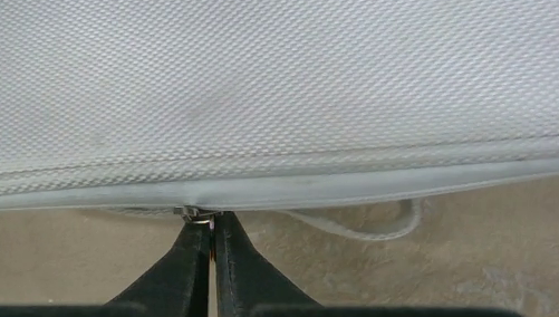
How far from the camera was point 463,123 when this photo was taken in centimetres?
11.6

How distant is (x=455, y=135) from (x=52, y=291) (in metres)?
0.170

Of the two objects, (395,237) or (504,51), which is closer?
(504,51)

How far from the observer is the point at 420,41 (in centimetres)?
12.0

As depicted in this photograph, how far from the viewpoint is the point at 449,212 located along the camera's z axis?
202 mm

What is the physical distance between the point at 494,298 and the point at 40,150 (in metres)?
0.175

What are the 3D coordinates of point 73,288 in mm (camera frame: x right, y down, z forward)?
(-88, 55, 196)

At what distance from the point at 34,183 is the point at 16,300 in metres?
0.110

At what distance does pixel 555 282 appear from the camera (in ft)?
0.654

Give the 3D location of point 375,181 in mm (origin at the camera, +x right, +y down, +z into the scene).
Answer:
(22, 5, 117)

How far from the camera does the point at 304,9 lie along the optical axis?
122 mm

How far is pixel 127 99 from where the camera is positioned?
0.388 ft

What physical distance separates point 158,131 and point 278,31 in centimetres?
3.8

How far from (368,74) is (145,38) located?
56 millimetres

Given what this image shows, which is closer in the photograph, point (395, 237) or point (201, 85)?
point (201, 85)

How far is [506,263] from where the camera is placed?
20.0cm

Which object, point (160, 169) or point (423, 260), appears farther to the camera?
point (423, 260)

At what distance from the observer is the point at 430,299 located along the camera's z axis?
0.649 feet

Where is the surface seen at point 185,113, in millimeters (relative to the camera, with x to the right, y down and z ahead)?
(-23, -11, 117)

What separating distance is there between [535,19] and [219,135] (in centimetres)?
7.8

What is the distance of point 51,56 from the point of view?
12.1 cm
